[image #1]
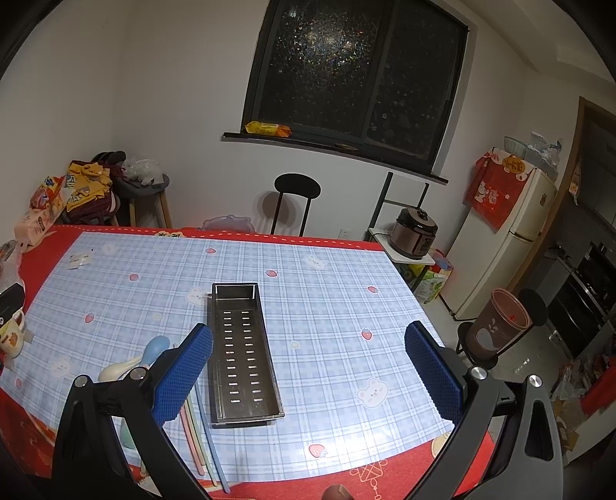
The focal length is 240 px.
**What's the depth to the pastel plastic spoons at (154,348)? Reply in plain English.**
That's 0.333 m.

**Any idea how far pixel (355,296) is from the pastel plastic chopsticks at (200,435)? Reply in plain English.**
Roughly 0.468 m.

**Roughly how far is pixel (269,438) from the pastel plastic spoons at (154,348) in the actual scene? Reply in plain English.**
Looks like 0.247 m.

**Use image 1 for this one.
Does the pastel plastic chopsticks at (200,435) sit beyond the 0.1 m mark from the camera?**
yes

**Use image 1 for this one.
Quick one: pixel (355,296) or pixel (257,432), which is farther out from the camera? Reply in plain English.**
Pixel (355,296) is further.

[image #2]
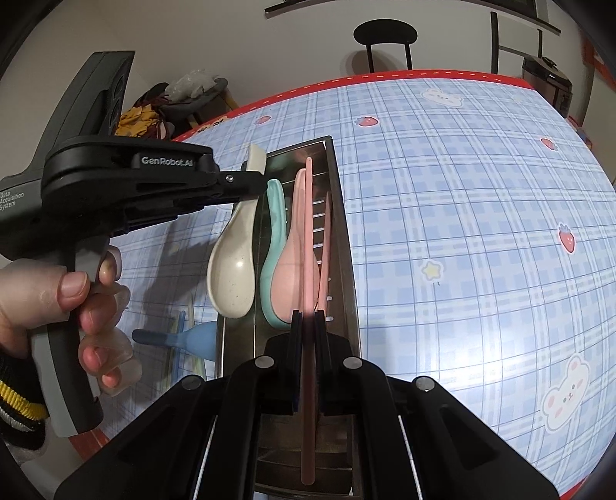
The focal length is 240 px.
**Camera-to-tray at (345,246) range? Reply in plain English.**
0.149 m, roughly.

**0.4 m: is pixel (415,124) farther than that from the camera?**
no

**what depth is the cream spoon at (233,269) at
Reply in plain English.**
Roughly 0.158 m.

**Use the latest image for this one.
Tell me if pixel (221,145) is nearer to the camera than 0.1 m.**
no

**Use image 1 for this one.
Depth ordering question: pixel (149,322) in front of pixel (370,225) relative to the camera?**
yes

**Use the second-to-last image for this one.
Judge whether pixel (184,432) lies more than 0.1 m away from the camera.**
yes

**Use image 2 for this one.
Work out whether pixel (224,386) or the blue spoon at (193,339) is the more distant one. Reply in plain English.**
The more distant is the blue spoon at (193,339).

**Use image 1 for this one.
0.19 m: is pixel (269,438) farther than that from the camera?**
yes

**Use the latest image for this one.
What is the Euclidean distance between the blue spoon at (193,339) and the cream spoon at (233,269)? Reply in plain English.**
Looks like 0.084 m.

